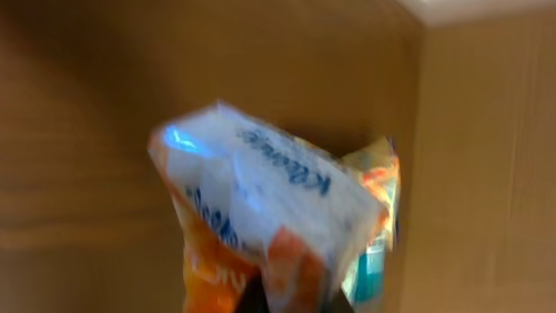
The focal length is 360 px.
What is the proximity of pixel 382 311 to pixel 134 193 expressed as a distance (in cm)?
52.3

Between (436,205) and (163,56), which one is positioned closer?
(163,56)

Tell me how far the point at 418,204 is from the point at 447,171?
83mm

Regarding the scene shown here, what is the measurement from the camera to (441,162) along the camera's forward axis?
0.65 m

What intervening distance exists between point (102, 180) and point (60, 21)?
11.2cm

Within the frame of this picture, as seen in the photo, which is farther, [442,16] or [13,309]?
[442,16]

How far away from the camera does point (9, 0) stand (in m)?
0.22

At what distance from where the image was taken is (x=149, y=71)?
0.959 ft

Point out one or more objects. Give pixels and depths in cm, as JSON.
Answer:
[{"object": "soft plastic packet", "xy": [264, 204], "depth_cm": 7.8}]

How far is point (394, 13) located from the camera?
0.60m

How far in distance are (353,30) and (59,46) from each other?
1.247 ft

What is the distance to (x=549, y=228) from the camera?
539 millimetres

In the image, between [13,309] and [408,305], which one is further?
[408,305]

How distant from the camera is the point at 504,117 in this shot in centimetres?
58.3

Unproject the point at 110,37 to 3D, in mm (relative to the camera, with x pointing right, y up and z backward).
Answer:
(-123, 88, -269)

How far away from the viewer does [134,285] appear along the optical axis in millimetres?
293

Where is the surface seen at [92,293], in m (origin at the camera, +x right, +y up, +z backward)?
(-0.140, -0.104, -0.269)

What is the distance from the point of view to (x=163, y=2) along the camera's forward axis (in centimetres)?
29.8
